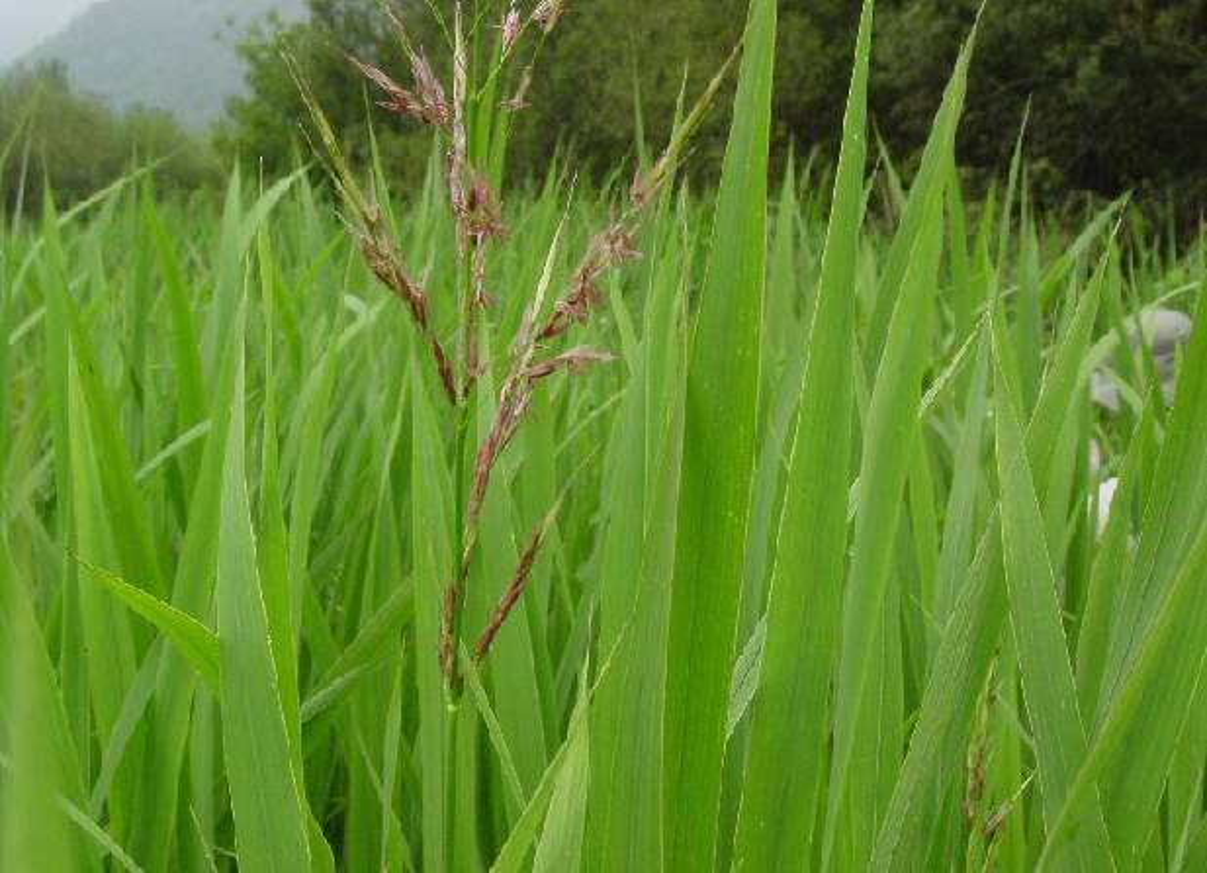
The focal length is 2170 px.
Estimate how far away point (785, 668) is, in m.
0.63
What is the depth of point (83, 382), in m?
0.74
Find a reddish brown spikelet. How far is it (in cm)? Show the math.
Position in the image: (403, 292)
Endpoints: (362, 216), (456, 398)
Size in pixels = sqrt((456 - 362)^2 + (398 - 216)^2) = 205 px
Actual size ≈ 6.0 cm
Depth = focal length * actual size / size in pixels = 2170 * 6.0 / 205 = 63.5 cm
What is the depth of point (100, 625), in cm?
72.5
